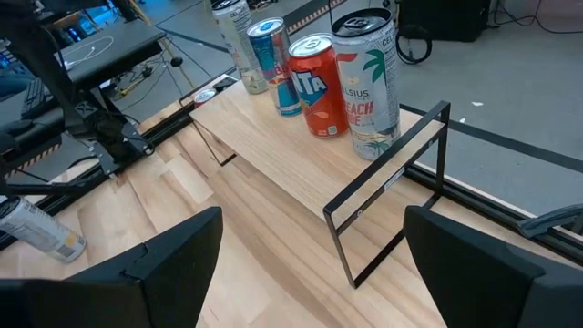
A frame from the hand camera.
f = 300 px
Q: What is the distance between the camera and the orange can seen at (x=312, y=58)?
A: about 32.4cm
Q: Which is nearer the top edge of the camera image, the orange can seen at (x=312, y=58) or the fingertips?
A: the orange can seen at (x=312, y=58)
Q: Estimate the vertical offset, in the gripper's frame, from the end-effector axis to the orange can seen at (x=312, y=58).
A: 5.2cm up
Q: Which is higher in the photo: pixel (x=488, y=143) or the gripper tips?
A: pixel (x=488, y=143)
